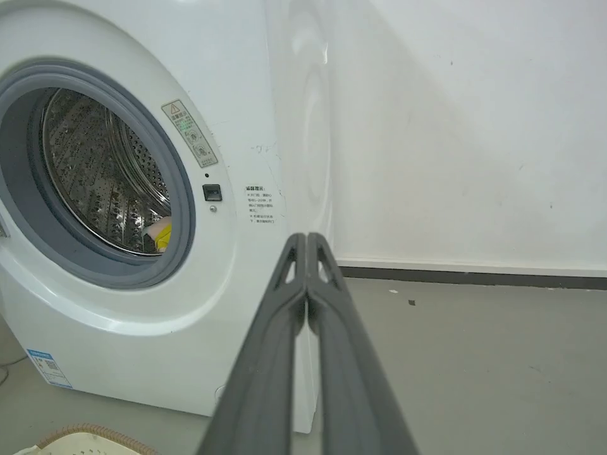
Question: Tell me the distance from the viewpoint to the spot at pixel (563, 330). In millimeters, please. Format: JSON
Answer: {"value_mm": 741}

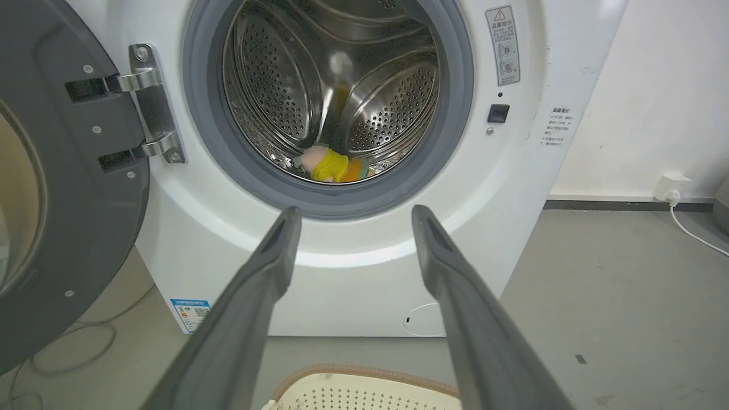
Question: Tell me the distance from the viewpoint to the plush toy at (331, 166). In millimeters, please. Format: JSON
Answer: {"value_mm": 574}

